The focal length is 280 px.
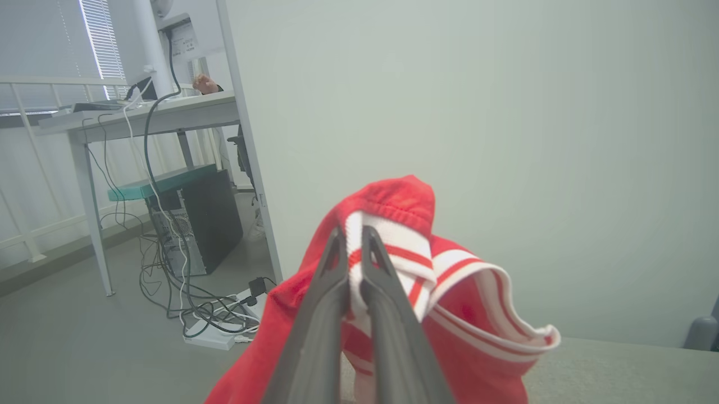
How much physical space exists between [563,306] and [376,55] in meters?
0.65

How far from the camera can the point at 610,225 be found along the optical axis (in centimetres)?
51.5

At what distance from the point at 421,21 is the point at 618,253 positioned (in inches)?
22.95

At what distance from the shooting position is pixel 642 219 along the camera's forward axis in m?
0.50

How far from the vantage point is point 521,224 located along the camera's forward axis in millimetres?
559

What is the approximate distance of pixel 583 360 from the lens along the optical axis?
322 millimetres

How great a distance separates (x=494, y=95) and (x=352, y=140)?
28.3cm

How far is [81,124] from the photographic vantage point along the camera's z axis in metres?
0.72

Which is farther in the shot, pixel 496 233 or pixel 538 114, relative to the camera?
pixel 496 233

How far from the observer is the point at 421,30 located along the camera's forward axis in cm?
48.6

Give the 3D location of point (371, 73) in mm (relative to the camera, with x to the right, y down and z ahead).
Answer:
(18, -274, 529)

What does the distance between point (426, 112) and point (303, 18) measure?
0.962 ft

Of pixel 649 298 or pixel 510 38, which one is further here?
pixel 649 298

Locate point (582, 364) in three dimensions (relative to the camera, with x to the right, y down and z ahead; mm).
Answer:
(262, 178, 316)

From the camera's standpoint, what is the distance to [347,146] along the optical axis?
588 millimetres

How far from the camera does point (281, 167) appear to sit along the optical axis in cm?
64.5

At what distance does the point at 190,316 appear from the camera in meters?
1.11

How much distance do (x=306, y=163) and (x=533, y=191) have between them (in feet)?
1.55

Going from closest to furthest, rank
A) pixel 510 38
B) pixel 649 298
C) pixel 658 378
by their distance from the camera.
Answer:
pixel 658 378
pixel 510 38
pixel 649 298

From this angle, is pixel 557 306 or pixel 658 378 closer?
pixel 658 378

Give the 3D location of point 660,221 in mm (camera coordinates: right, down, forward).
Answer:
(558, 13, 491)

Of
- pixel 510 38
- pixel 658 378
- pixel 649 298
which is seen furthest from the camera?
pixel 649 298

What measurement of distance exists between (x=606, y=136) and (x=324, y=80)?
532mm
